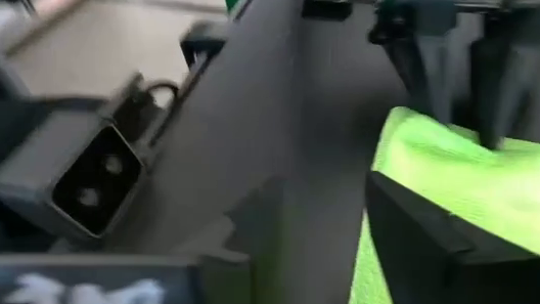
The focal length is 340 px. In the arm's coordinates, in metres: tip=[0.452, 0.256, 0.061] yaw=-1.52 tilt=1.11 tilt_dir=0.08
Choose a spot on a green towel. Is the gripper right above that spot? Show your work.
Green towel: at (533, 191)
Going straight down, the gripper lands at: (326, 259)
Offset right in the picture ≈ 0.108 m
Offset up in the picture ≈ 0.032 m
Picture right, in the arm's axes = (cos(yaw), sin(yaw)) = (cos(-1.52), sin(-1.52)) = (0.051, -0.999)
Picture up, in the arm's axes = (-sin(yaw), cos(yaw)) = (0.999, 0.051)
Move = offset right × picture right + offset up × picture up = 0.108 × (0.051, -0.999) + 0.032 × (0.999, 0.051) = (0.037, -0.106) m
New position = tip + move = (0.452, 0.256) + (0.037, -0.106) = (0.489, 0.150) m
Length of the move = √(0.037² + (-0.106)²) = 0.112 m
Lined up (within 0.02 m)? 0.112 ≥ 0.02, so no
